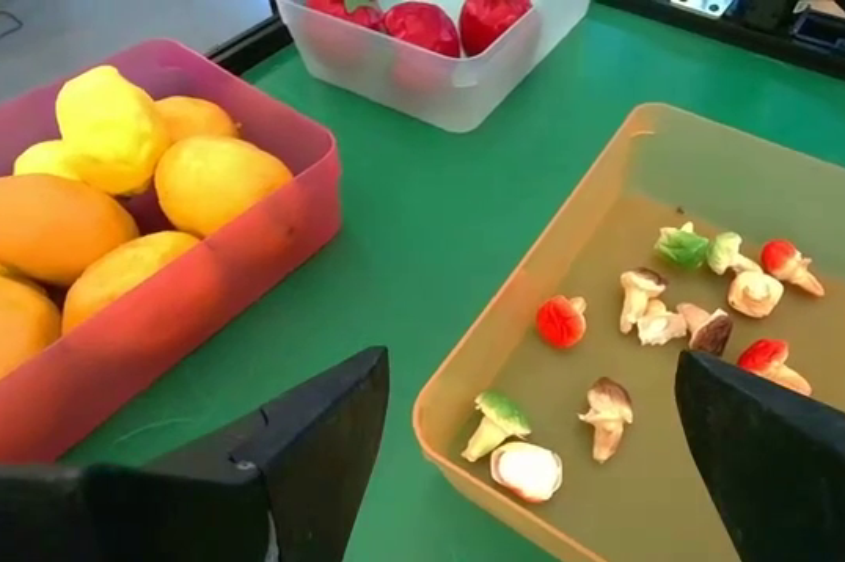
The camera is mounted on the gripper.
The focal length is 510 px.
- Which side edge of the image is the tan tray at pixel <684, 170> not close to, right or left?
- left
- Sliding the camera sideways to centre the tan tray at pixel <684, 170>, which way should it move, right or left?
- right
